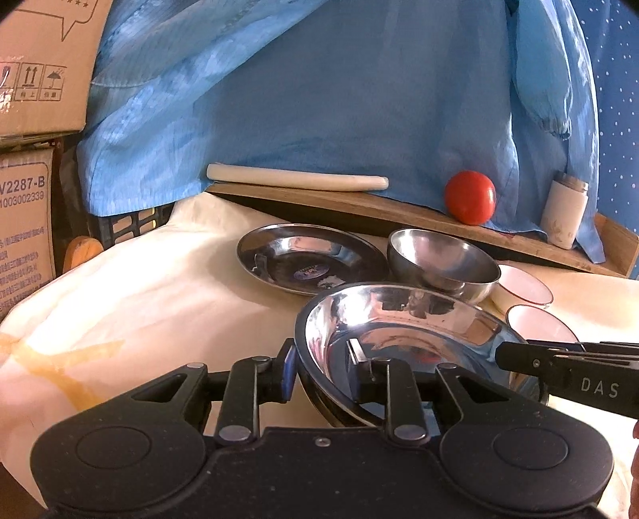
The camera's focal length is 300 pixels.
Which sits in front relative to the camera, the shiny steel dish at (399, 331) or the spot at (150, 183)?
Answer:
The shiny steel dish at (399, 331) is closest.
If I'm looking through this camera, how far away is the spot at (169, 114) (inches)?
Answer:
About 9.4 inches from the camera.
which of the spot at (229, 62) and the spot at (70, 323) does the camera see from farther away
Answer:
My answer is the spot at (229, 62).
Distance of the spot at (181, 117) relative to the shiny steel dish at (399, 331) (inches)?
Answer:
My estimate is 12.5 inches.
What distance is the spot at (181, 117) from the camera at (inches)?
Answer:
Estimated at 11.0 inches.
